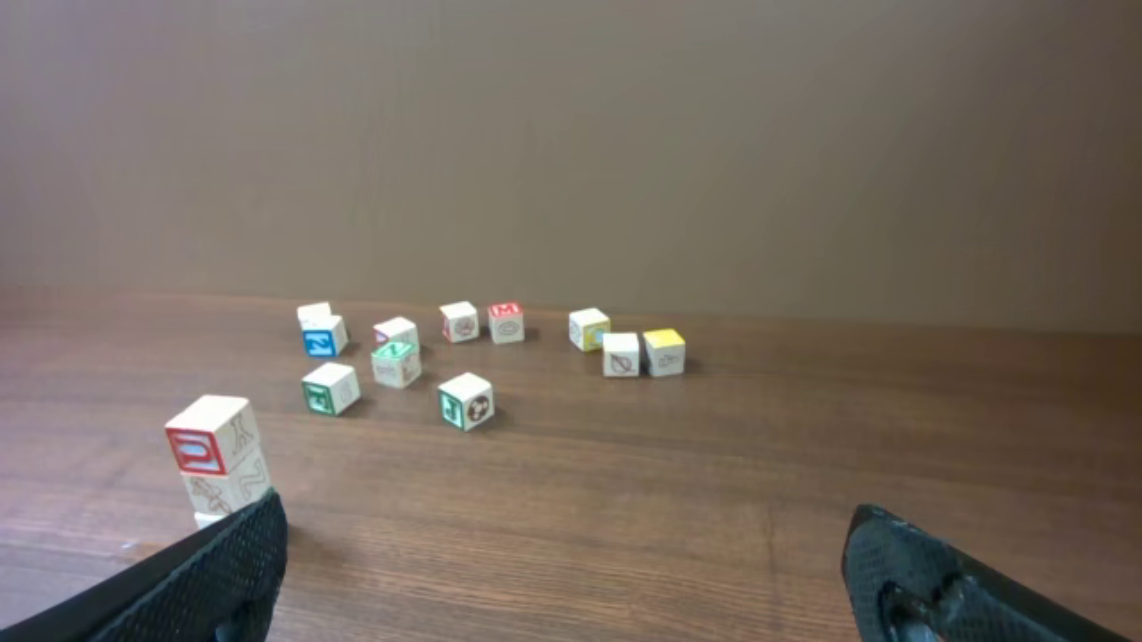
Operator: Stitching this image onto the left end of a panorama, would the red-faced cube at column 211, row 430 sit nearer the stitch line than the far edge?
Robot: no
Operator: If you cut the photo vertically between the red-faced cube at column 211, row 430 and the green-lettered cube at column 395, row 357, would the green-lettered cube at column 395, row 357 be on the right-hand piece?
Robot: yes
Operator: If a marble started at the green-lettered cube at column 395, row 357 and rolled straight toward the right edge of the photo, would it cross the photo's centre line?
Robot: yes
